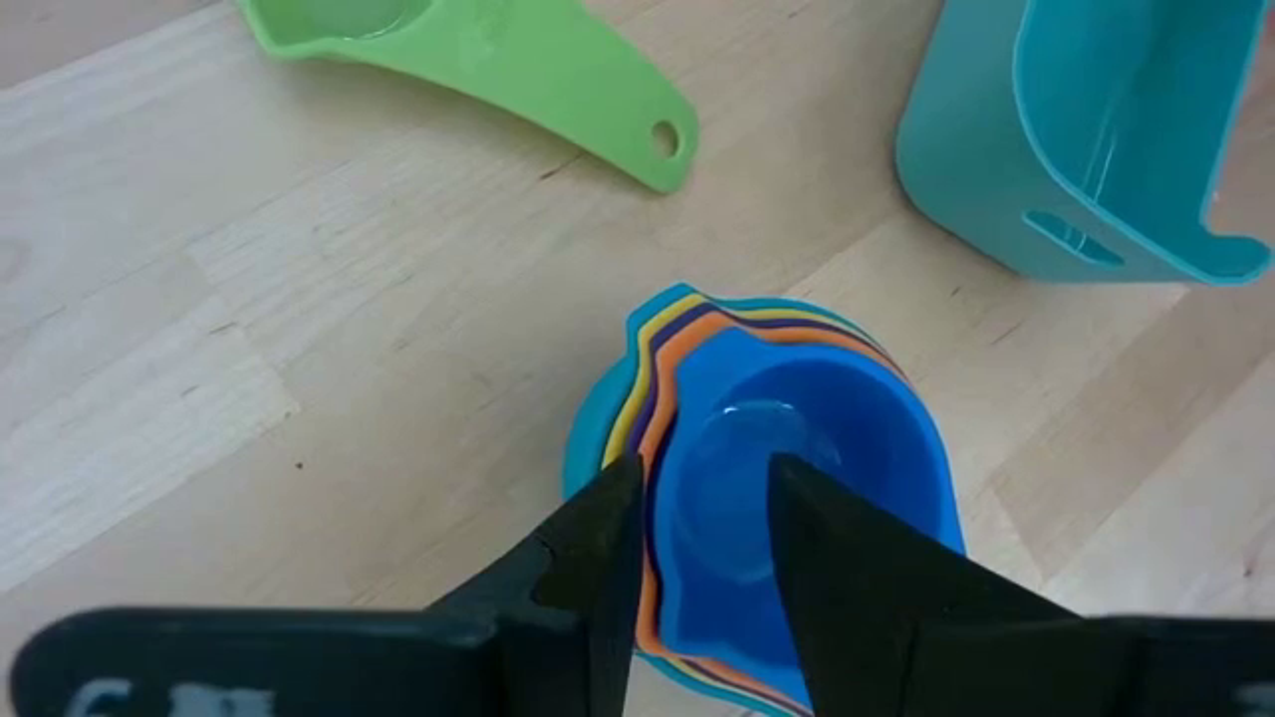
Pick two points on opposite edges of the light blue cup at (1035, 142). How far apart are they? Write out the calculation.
True size ≈ 11.1 cm
Edge pixels: (897, 142), (1226, 142)
Size in the image = 1226 - 897 = 329 px
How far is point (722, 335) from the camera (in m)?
0.129
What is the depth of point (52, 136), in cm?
14.8
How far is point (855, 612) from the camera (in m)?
0.071
